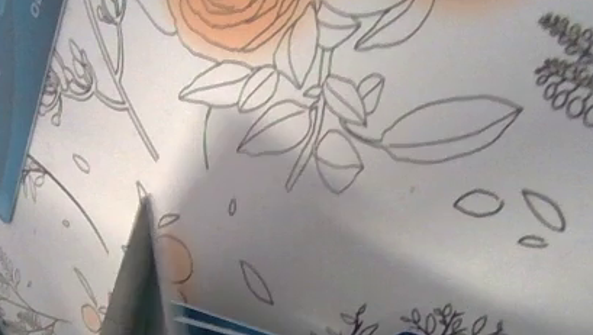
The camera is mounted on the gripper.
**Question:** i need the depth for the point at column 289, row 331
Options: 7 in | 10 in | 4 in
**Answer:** 4 in

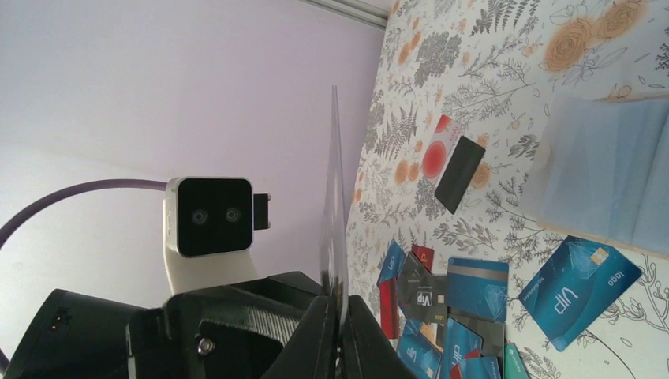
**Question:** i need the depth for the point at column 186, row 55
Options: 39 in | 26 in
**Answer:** 26 in

